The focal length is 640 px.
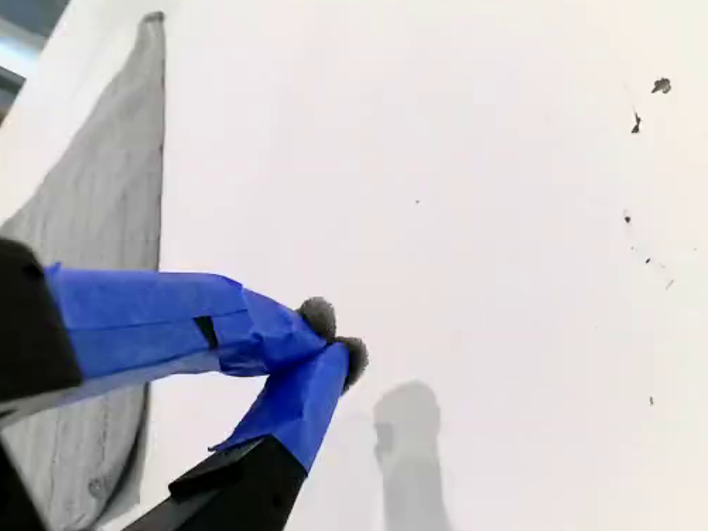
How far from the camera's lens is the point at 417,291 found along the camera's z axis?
0.170m

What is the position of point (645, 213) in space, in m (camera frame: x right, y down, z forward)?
(0.059, -0.010, 0.127)

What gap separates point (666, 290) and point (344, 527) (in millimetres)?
99

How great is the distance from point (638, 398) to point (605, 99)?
6.8cm

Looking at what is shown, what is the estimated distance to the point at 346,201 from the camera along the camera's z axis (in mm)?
207

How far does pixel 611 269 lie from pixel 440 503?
6.5 centimetres

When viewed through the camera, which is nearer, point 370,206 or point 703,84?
point 703,84

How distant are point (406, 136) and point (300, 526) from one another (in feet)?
0.384

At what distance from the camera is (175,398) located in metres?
0.249

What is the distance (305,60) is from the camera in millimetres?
258

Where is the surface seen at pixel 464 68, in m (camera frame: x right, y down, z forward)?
(0.032, -0.056, 0.184)

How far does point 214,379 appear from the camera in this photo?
233 millimetres

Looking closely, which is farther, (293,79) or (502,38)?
(293,79)

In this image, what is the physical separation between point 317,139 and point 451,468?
13.2 centimetres

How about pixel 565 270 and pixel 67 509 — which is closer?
pixel 565 270

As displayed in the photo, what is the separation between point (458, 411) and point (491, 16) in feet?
0.364

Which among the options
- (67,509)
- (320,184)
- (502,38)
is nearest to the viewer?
(502,38)

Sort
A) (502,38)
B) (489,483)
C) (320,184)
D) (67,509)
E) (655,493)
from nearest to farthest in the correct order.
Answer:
(655,493), (489,483), (502,38), (320,184), (67,509)

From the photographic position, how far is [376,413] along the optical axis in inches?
6.60

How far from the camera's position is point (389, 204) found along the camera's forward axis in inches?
7.49

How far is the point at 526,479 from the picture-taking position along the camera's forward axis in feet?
0.424

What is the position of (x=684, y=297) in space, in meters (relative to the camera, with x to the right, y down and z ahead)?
(0.062, 0.006, 0.116)

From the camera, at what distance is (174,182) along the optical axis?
1.053ft
